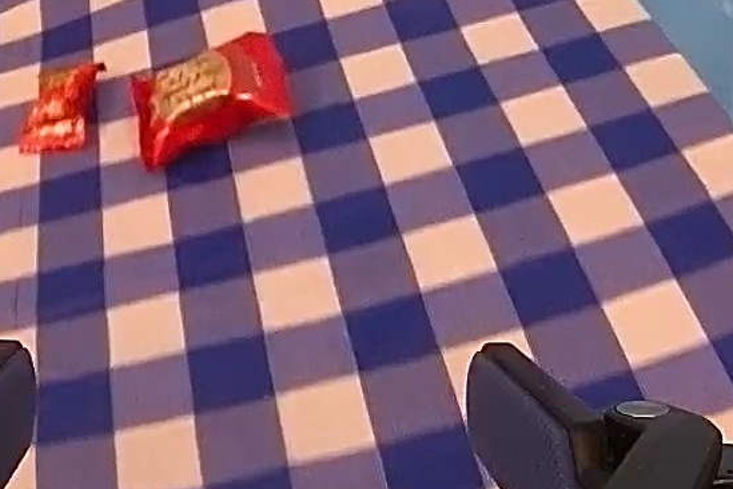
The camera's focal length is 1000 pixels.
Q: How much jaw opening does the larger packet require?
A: The width across the larger packet works out to 3.7 centimeters.
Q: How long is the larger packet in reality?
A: The true length of the larger packet, not its pixel size, is 6.5 centimeters.
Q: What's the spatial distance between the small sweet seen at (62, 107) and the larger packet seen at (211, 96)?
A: Taking depth into account, the small sweet and the larger packet are 7.7 centimeters apart.
